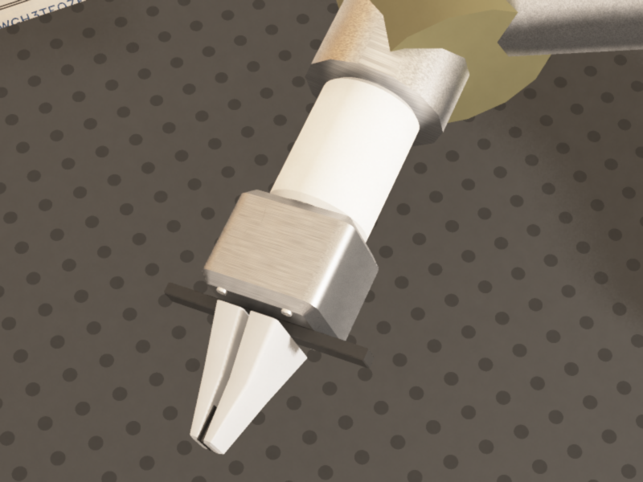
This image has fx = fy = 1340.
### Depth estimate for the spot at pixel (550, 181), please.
approx. 796 mm

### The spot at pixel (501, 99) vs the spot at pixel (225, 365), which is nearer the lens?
the spot at pixel (225, 365)

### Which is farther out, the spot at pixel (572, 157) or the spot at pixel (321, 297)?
the spot at pixel (572, 157)

